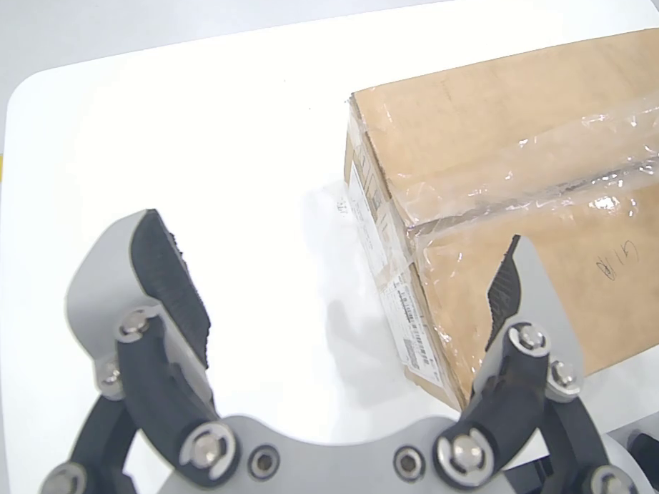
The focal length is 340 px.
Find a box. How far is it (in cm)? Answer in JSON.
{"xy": [597, 149], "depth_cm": 25.5}
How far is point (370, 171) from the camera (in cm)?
26.3
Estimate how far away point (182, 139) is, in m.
0.42
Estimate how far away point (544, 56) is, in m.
0.28
